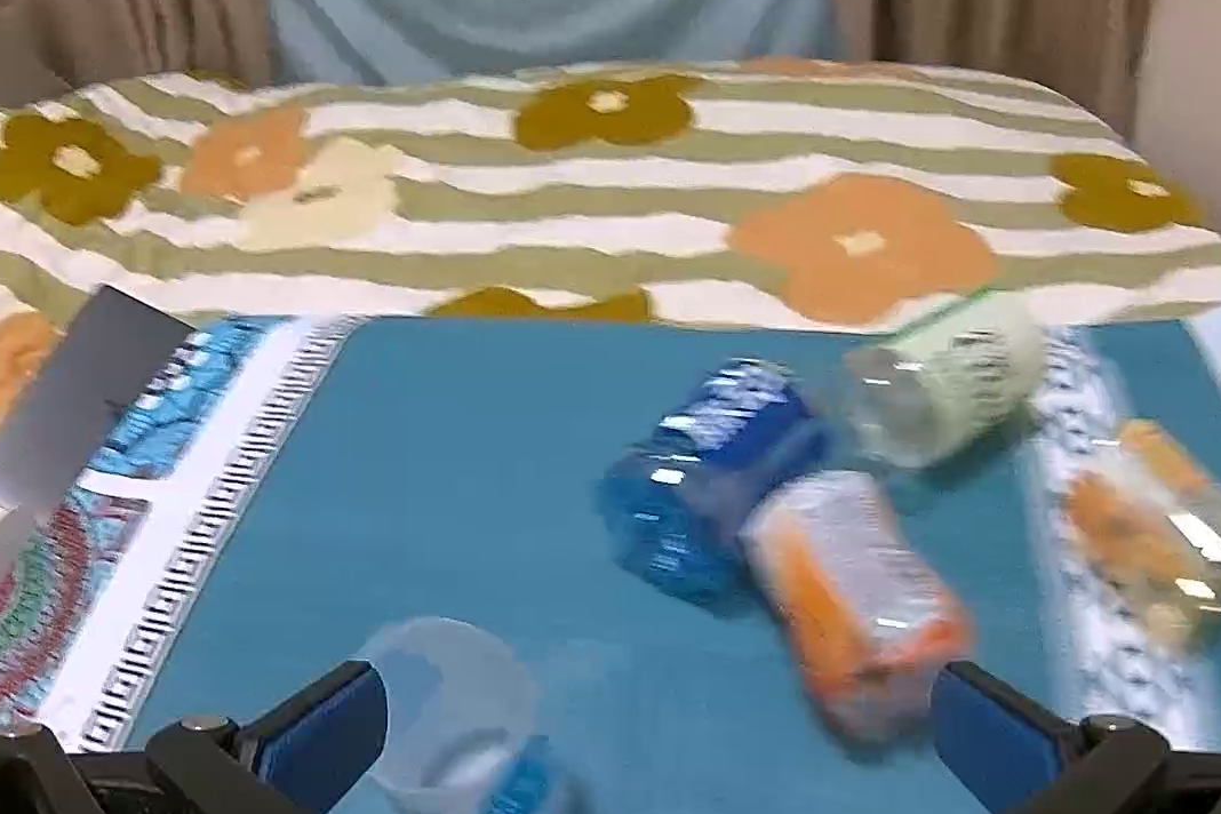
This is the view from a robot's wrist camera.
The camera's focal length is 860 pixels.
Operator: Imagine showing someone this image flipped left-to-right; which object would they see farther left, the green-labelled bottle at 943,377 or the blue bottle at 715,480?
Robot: The green-labelled bottle
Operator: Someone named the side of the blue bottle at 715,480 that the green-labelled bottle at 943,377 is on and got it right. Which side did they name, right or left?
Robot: Right
